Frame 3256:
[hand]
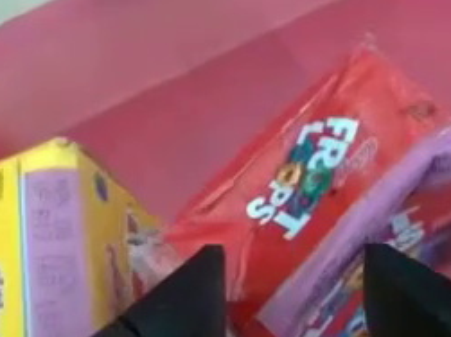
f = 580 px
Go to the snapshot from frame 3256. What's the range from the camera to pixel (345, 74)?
About 12.8 cm.
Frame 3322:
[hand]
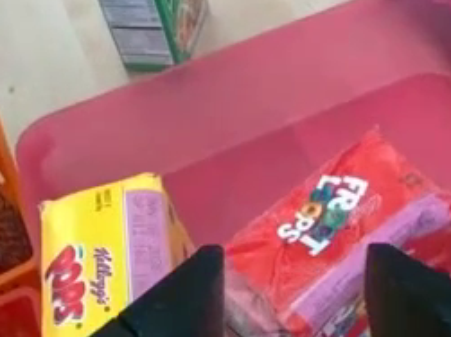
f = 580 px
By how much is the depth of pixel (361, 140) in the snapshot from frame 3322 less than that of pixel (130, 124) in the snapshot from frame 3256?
9.2 cm.
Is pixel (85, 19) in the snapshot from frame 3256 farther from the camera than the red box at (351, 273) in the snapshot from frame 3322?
Yes.
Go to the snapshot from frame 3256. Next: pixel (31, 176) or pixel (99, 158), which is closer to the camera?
Pixel (31, 176).
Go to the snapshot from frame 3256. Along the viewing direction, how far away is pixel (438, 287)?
About 8.4 cm.
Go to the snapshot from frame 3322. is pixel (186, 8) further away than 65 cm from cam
No.
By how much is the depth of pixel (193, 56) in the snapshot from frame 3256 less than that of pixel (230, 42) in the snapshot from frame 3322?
11.8 cm.
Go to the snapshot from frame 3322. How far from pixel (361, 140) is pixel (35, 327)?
About 16.6 cm.
